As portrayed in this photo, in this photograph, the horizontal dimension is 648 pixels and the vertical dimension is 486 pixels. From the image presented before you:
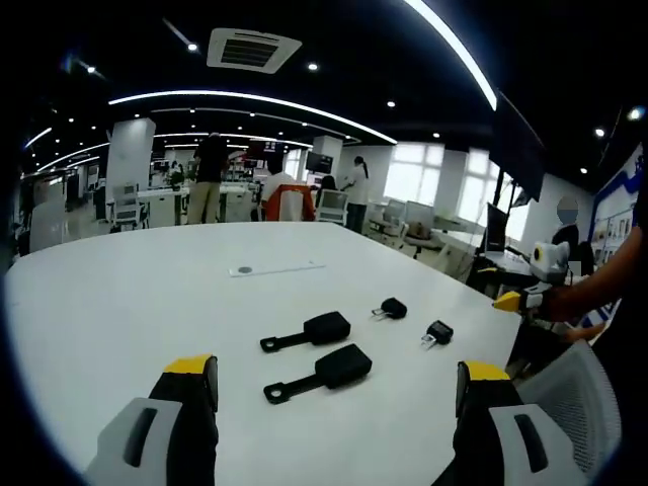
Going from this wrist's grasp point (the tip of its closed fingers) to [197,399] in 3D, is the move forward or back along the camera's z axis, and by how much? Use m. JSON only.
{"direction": "back", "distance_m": 0.056}

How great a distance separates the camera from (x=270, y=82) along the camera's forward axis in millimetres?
2936

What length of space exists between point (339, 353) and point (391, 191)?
549.5cm

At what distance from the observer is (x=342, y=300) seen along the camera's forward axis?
49.6 centimetres

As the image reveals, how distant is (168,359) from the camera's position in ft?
0.738

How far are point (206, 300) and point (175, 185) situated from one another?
3.221 m

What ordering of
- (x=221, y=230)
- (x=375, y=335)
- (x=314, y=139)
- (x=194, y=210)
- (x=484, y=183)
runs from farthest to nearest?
1. (x=314, y=139)
2. (x=484, y=183)
3. (x=194, y=210)
4. (x=221, y=230)
5. (x=375, y=335)

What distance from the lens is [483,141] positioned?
3.054 metres

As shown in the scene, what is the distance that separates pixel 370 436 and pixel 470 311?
0.486 meters

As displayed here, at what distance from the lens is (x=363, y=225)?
4.198 metres

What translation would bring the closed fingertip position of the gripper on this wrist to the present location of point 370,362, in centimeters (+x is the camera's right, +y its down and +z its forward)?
(4.8, 8.5, 16.5)

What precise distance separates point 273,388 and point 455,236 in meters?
2.203

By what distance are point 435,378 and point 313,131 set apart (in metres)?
6.684

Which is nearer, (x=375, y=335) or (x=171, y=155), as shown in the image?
(x=375, y=335)

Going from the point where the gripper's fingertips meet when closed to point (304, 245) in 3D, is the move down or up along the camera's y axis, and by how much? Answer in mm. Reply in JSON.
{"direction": "up", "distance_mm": 124}

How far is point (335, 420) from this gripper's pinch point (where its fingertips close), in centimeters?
16.5

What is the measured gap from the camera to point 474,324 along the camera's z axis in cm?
45.5

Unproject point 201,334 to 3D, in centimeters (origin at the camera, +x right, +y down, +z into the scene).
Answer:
(-22.2, 12.2, 29.8)

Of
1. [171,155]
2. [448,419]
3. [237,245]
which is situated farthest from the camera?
[171,155]

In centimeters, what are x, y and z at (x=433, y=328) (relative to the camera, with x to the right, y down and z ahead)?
(20.6, 13.7, 39.8)

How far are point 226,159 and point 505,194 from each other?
14.618 ft

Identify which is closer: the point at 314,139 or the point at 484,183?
the point at 484,183

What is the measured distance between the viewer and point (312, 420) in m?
0.207

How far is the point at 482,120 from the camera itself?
255.3cm

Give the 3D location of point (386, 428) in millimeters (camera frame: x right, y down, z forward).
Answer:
(65, 207, 203)

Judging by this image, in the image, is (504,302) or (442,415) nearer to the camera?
(442,415)

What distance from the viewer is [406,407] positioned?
0.776 feet
